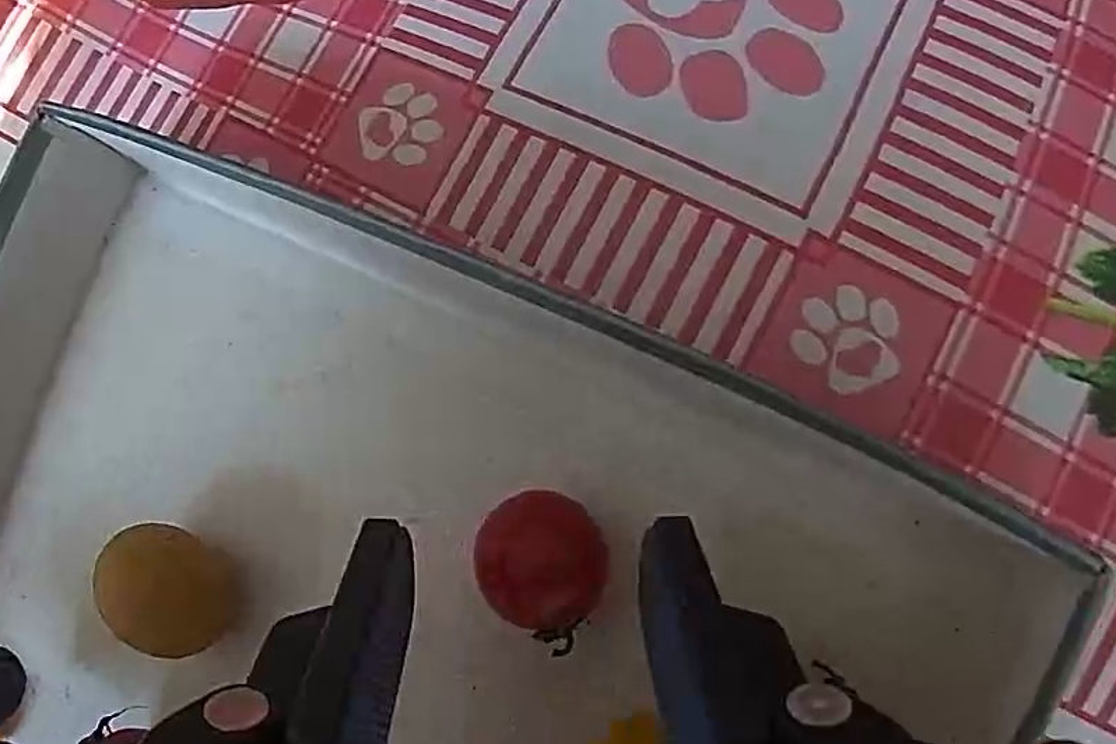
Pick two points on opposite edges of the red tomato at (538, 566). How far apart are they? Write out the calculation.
Actual size: about 2.1 cm
Endpoints: (506, 621), (577, 503)
Size in the image = sqrt((577 - 506)^2 + (621 - 503)^2) = 138 px
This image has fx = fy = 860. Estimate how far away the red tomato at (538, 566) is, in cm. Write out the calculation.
Depth = focal length * actual size / size in the image = 860 * 2.1 / 138 = 13.1 cm
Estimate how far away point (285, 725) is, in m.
0.08
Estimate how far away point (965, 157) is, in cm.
14.0
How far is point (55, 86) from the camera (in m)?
0.19
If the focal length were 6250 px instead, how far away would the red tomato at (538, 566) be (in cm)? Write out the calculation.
Depth = focal length * actual size / size in the image = 6250 * 2.1 / 138 = 95.1 cm
